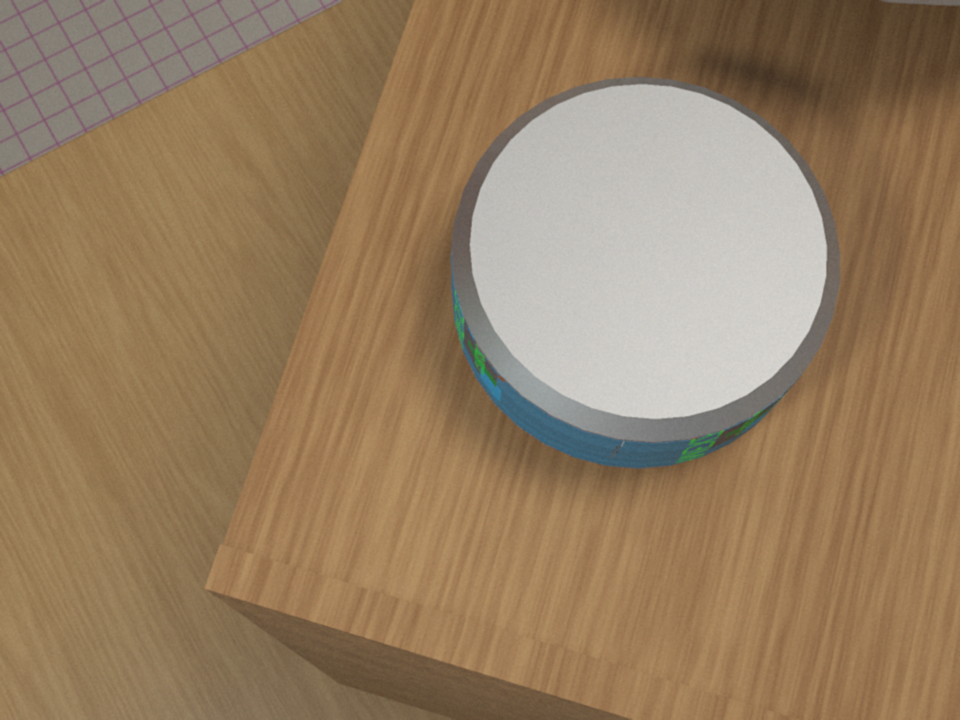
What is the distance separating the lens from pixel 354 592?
1.019ft

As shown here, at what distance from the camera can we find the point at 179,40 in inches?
56.62

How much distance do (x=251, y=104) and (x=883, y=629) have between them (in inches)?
20.38

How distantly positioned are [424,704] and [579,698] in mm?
292

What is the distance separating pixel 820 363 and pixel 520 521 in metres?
0.081

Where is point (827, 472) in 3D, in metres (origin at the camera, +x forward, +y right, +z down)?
(0.320, 0.080, 0.026)

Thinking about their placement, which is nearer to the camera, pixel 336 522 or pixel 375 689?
pixel 336 522

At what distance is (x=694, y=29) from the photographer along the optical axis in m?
0.353

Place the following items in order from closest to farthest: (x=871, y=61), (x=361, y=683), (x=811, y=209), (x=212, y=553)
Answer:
(x=811, y=209) < (x=871, y=61) < (x=361, y=683) < (x=212, y=553)

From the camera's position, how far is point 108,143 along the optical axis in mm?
732

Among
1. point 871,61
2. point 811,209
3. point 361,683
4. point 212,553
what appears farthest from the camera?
point 212,553

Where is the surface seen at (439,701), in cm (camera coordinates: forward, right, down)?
(51.2, -1.5, 12.6)

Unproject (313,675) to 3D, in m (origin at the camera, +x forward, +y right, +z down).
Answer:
(0.655, -0.079, 0.149)

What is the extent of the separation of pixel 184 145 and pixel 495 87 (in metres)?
0.419

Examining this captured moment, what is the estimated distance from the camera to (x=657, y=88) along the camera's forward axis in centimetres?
30.9

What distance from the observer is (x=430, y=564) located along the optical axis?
12.33 inches

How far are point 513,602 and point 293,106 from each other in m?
0.481

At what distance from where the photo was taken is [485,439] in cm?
32.1

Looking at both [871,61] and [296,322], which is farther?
[296,322]

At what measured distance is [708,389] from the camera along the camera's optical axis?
0.949 feet

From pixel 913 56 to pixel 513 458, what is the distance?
14.6 centimetres

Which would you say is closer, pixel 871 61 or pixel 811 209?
pixel 811 209

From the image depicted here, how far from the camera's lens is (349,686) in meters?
0.649
